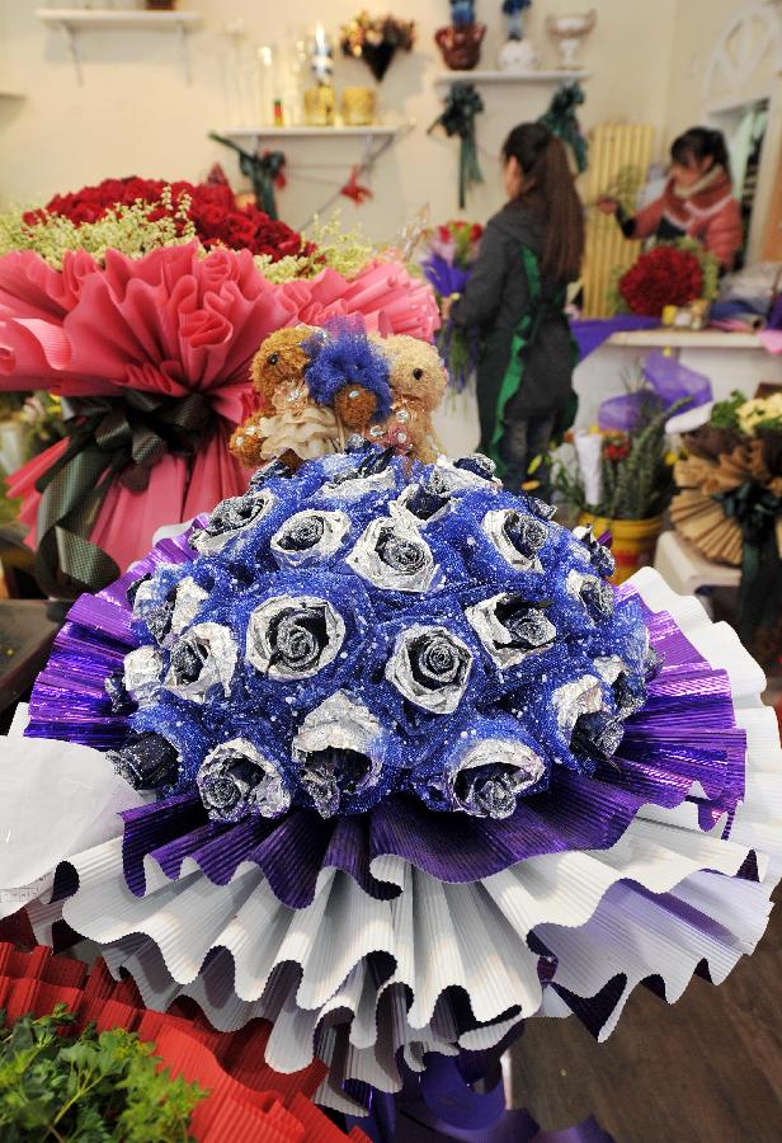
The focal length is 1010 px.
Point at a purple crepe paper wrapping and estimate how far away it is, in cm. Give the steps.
Pixel: (403, 821)
Edge pixels: (32, 734), (743, 790)
Apparent size = √((743 − 32)² + (790 − 734)²) = 713 px
True size ≈ 53.0 cm
Distance = focal length × true size / apparent size = 1010 × 53.0 / 713 = 75.1 cm
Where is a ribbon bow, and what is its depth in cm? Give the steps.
Pixel: (94, 474)
Edge pixels: (38, 581), (158, 395)
Apparent size = √((158 − 38)² + (581 − 395)²) = 221 px
True size ≈ 23.6 cm
Distance = focal length × true size / apparent size = 1010 × 23.6 / 221 = 107.9 cm
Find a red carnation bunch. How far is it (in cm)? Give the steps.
Pixel: (201, 211)
Edge pixels: (28, 213), (312, 247)
Apparent size = √((312 − 28)² + (247 − 213)²) = 286 px
True size ≈ 32.8 cm
Distance = focal length × true size / apparent size = 1010 × 32.8 / 286 = 115.8 cm
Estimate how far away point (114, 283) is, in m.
0.97
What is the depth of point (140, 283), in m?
0.94
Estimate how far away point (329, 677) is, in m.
0.73
